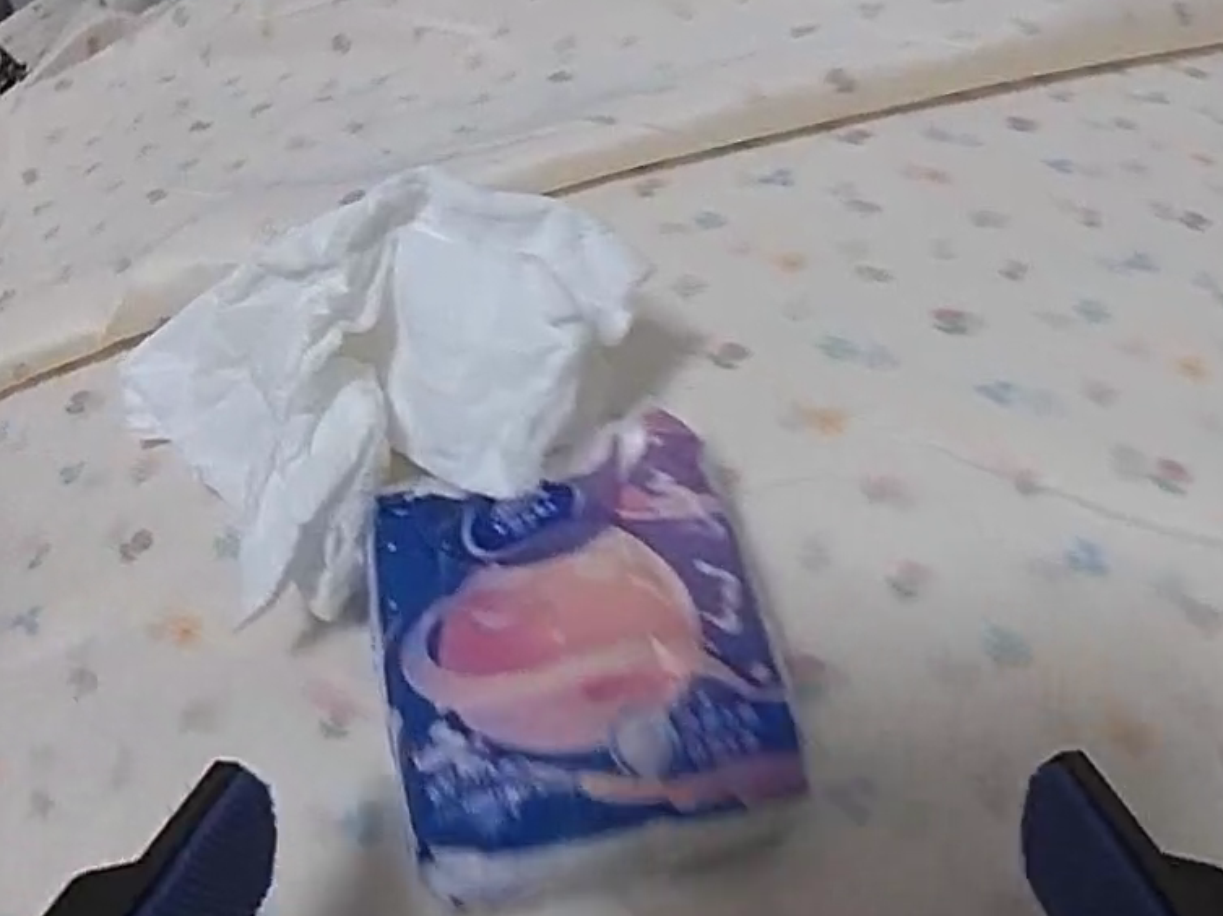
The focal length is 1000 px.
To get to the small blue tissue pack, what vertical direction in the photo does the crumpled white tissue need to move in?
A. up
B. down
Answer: B
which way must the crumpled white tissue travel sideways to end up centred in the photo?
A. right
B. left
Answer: A
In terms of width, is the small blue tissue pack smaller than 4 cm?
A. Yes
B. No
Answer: B
